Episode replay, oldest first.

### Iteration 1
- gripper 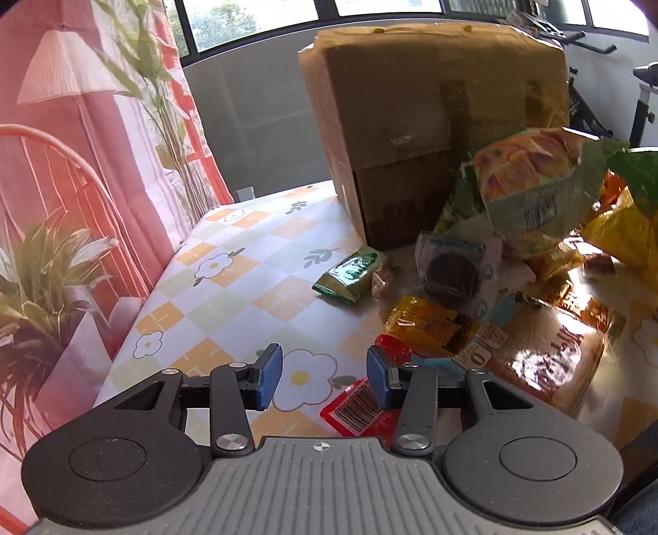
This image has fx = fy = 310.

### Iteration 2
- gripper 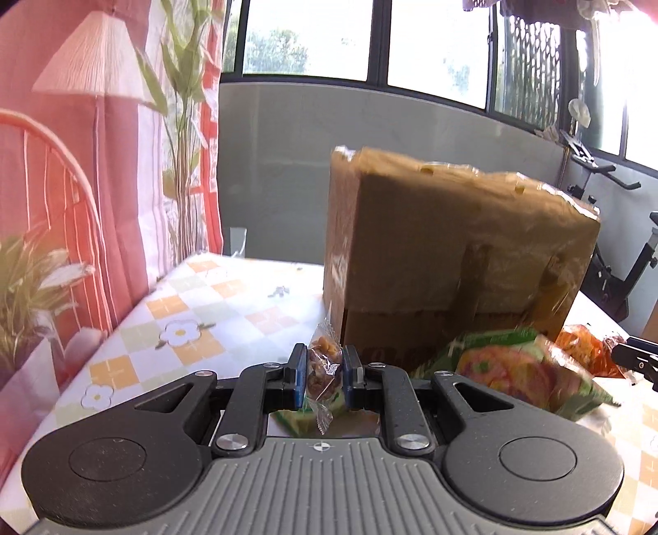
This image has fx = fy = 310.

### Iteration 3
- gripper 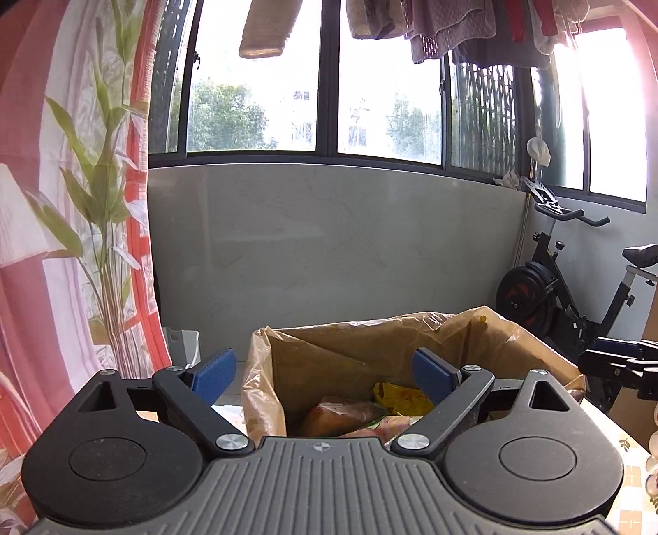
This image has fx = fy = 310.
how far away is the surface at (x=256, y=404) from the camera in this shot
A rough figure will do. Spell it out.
Twenty centimetres.
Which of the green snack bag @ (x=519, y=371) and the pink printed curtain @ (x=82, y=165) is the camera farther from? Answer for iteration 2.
The pink printed curtain.
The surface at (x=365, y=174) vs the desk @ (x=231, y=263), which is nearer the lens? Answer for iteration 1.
The surface at (x=365, y=174).
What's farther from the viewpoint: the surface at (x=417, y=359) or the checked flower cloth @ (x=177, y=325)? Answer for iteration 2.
The checked flower cloth @ (x=177, y=325).
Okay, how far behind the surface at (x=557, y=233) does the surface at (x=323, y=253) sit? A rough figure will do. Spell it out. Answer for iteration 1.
Nineteen centimetres.
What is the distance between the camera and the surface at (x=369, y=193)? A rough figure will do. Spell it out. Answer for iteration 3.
One hundred forty-six centimetres.
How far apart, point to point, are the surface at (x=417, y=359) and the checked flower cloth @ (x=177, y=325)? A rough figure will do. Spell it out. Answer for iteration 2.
Thirty centimetres.
